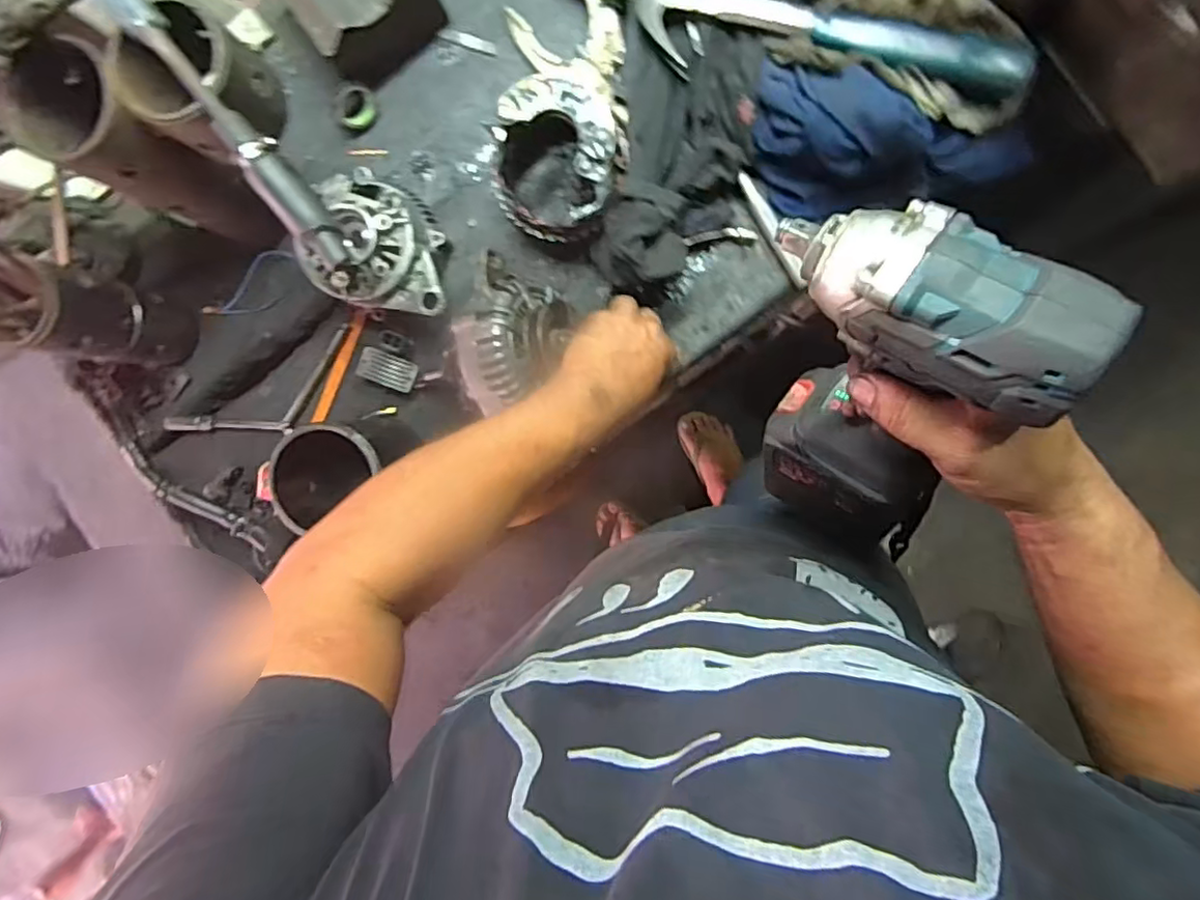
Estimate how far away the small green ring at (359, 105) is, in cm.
64.1
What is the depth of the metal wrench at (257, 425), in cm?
68.5
